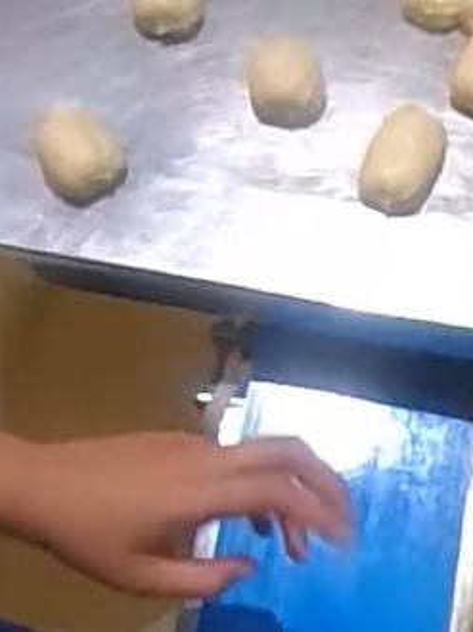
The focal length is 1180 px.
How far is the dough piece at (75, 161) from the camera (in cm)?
73.6
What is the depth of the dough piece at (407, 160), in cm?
72.7
